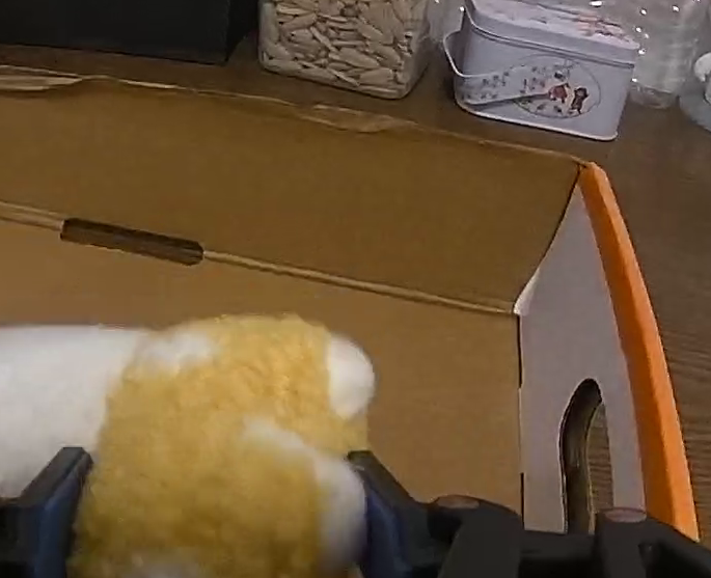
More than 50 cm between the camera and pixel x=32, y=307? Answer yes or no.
no
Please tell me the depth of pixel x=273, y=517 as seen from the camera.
11.8 cm
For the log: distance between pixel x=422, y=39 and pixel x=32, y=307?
28.0 cm
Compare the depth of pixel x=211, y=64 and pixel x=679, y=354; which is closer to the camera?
pixel x=679, y=354
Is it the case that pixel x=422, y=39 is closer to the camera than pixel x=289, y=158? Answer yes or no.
no
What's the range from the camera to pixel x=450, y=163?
26.0 cm
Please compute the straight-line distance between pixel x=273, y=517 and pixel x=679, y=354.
23.1 cm
